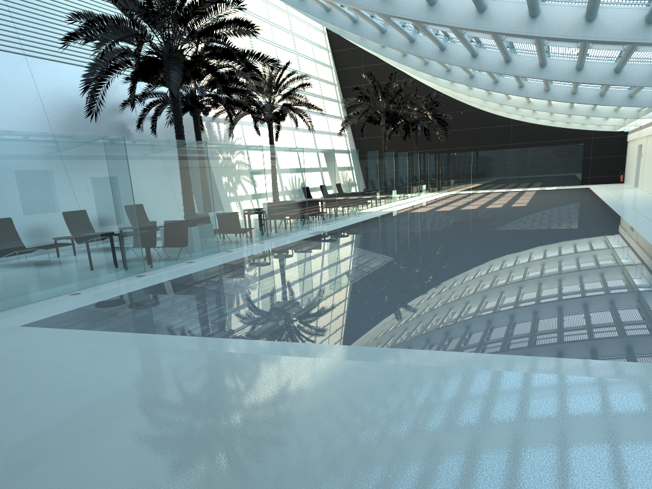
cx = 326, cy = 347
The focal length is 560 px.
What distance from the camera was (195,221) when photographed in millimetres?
13007

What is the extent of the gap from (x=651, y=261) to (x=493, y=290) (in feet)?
11.5

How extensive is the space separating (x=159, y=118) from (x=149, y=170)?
12133mm

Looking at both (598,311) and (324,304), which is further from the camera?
(324,304)

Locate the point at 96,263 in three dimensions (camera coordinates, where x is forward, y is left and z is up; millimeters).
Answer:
(10267, 4245, 1563)

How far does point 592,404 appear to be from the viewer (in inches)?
158

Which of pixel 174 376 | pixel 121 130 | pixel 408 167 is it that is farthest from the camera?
pixel 408 167

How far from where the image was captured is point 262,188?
1586 centimetres

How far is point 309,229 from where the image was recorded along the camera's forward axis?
18529 millimetres

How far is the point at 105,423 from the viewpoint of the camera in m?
4.22

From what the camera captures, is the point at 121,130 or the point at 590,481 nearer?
the point at 590,481

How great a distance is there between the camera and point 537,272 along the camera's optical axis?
920 centimetres

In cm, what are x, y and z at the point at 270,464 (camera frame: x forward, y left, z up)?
(346, 35, -73)

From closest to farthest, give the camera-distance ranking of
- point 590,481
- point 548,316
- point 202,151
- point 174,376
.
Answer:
point 590,481 < point 174,376 < point 548,316 < point 202,151

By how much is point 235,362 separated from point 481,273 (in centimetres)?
548

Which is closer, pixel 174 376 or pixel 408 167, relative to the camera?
pixel 174 376

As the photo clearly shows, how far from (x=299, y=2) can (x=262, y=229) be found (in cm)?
753

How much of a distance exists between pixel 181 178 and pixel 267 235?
4.19 meters

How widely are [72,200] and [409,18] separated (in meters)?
7.26

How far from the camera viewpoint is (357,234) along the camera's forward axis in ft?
54.4

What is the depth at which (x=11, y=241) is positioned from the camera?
8.63m

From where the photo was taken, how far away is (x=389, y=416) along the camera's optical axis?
13.2 ft

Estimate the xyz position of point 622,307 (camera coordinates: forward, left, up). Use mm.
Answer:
(6736, -3597, 493)
